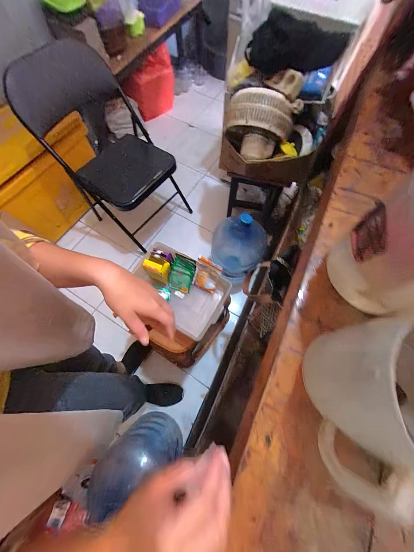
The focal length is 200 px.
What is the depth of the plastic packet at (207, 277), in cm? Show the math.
Edge pixels: (211, 261), (200, 289)
Actual size ≈ 8.9 cm
Size in the image = sqrt((211 - 200)^2 + (289 - 261)^2) = 30 px
Depth = focal length * actual size / size in the image = 200 * 8.9 / 30 = 59.3 cm
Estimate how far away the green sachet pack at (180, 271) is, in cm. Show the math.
Edge pixels: (187, 256), (175, 291)
Actual size ≈ 11.2 cm
Size in the image = sqrt((187 - 175)^2 + (291 - 256)^2) = 37 px
Depth = focal length * actual size / size in the image = 200 * 11.2 / 37 = 60.5 cm
